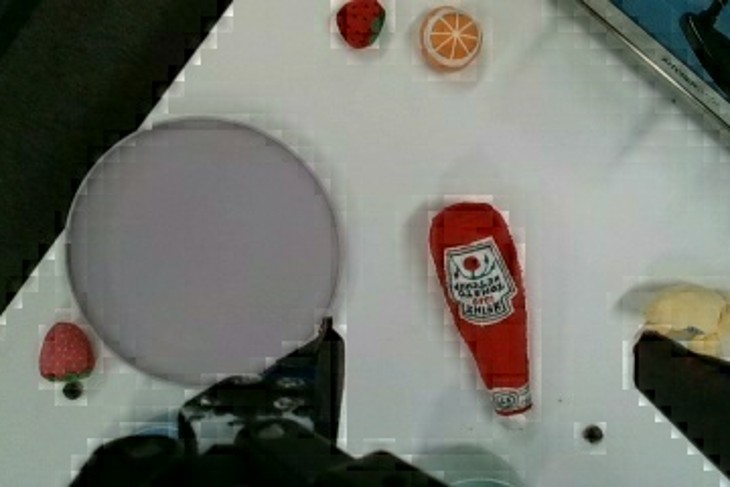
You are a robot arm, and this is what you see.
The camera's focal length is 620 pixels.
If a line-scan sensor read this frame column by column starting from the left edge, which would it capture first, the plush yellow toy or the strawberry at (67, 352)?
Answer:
the strawberry
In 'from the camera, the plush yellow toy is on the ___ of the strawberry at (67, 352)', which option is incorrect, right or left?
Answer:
left
